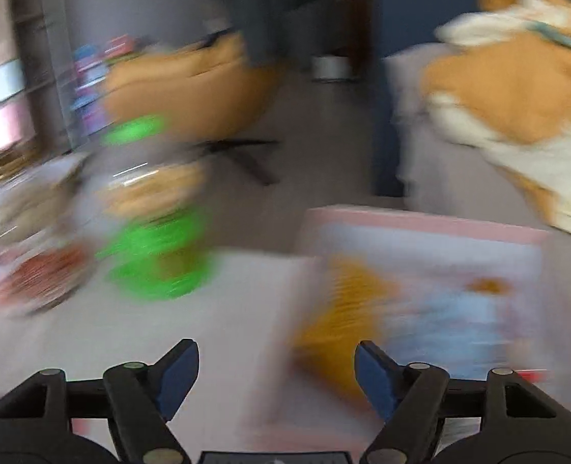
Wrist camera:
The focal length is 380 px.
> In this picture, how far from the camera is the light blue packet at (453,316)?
I'd estimate 0.207 meters.
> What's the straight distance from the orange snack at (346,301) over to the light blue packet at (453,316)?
Somewhere around 0.068 meters.
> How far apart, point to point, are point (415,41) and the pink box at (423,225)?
Approximately 1.161 meters.
